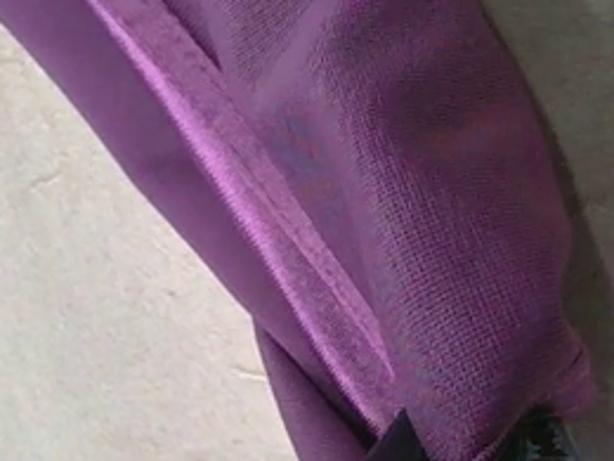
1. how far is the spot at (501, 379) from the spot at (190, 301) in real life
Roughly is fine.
~11 centimeters
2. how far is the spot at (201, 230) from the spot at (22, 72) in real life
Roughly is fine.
~7 centimeters
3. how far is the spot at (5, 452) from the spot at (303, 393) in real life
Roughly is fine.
~12 centimeters
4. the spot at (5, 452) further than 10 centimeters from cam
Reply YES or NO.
YES
